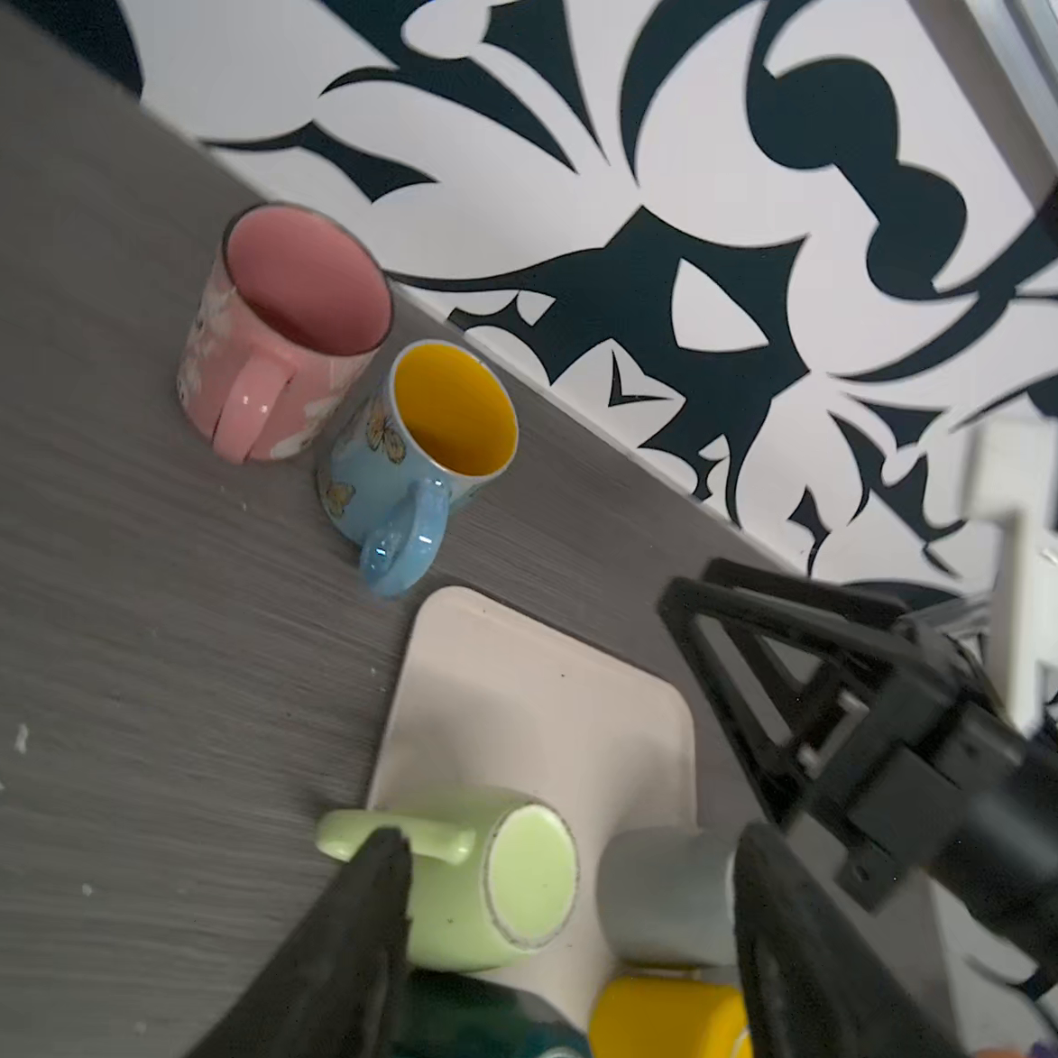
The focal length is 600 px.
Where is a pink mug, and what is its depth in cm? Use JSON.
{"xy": [246, 370], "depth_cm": 27.7}
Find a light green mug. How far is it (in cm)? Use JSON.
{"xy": [492, 843], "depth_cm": 27.2}
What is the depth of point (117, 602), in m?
0.307
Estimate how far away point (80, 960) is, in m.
0.252
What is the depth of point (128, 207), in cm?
38.9
